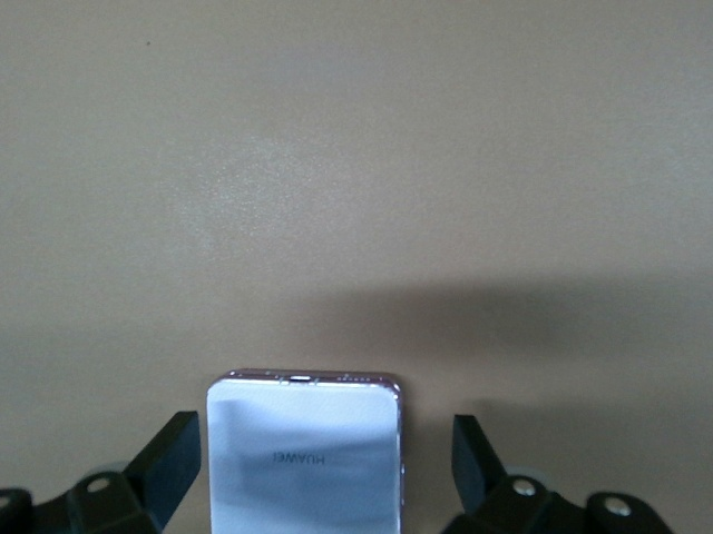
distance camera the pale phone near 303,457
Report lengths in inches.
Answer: About 6.4 inches.
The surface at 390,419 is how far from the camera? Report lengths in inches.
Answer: About 6.2 inches.
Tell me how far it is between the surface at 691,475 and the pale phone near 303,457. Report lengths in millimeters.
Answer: About 145 millimeters.
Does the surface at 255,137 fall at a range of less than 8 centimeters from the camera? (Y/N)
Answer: N.
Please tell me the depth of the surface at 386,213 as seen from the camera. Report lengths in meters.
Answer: About 0.170 meters.
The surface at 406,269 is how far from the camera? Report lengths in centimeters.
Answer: About 16.9 centimeters.
